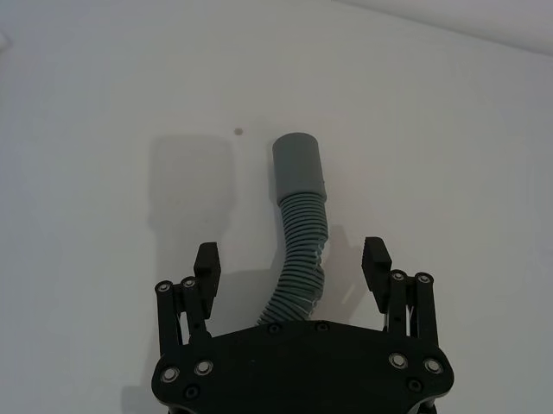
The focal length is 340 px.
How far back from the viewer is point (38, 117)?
20.1cm

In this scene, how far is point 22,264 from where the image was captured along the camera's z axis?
16.0 cm

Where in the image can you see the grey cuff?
(299, 168)

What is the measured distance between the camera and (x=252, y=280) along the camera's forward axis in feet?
0.559

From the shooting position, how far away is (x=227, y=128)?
206mm

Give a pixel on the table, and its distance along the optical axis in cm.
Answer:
(466, 129), 22.1 cm

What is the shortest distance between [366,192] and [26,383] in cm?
18.4

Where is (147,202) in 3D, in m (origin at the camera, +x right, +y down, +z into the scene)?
(-0.069, -0.002, 0.179)

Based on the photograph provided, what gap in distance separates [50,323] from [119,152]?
0.094 metres

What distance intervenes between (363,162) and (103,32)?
204 millimetres

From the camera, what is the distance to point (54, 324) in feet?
0.487

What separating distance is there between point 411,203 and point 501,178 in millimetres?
64

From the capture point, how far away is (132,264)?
165 mm

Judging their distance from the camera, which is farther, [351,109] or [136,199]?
[351,109]

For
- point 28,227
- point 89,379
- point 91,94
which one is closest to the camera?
point 89,379

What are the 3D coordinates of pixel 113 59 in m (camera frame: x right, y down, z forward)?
(-0.112, -0.100, 0.228)

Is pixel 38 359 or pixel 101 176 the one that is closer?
pixel 38 359

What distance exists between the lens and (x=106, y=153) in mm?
192

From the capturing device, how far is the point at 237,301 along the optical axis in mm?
165
